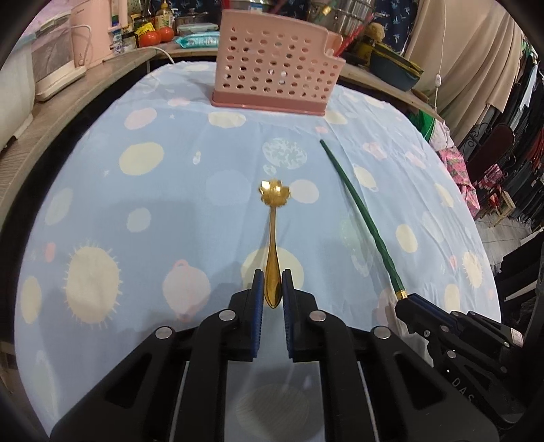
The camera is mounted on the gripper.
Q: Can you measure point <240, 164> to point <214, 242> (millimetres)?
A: around 88 millimetres
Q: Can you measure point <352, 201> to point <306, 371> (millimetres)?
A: around 164 millimetres
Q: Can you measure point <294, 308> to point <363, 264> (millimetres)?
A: around 107 millimetres
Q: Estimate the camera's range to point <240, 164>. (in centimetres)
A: around 20.2 centimetres
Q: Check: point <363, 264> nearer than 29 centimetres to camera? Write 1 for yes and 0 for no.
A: 1
